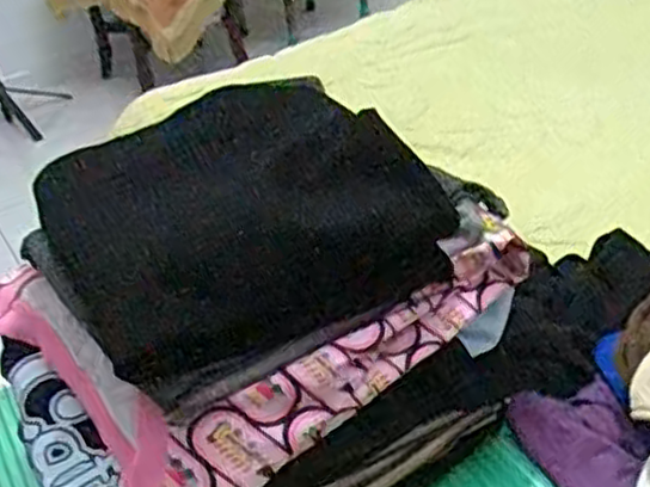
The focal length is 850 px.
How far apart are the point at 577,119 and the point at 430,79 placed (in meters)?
0.252

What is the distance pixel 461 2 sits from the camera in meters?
1.527

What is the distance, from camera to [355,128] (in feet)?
1.976

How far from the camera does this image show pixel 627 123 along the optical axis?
116.5 cm

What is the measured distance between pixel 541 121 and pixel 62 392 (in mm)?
831

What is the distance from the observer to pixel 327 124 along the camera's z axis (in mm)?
607

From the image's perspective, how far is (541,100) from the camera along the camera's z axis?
4.093ft

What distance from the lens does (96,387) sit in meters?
0.580

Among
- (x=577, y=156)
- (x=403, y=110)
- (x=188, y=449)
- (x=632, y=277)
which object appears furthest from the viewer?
(x=403, y=110)

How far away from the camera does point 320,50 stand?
55.91 inches

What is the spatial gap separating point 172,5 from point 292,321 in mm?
1559

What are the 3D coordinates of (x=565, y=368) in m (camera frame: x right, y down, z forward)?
(0.225, 0.117, 0.784)

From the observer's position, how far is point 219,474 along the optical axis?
20.98 inches

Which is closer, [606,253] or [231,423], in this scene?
[231,423]

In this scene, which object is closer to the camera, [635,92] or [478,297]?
[478,297]

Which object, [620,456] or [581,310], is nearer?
[620,456]

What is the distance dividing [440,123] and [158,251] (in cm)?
71.5

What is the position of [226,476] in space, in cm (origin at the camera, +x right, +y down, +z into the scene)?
(-6.2, 14.7, 53.6)

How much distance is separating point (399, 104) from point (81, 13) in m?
1.038

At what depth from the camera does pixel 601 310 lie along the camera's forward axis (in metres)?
0.810

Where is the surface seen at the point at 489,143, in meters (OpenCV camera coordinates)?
(0.231, -0.140, 1.184)

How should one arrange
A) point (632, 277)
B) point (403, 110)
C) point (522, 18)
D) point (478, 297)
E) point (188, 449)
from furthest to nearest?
point (522, 18)
point (403, 110)
point (632, 277)
point (478, 297)
point (188, 449)

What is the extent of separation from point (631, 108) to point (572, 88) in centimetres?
9.9
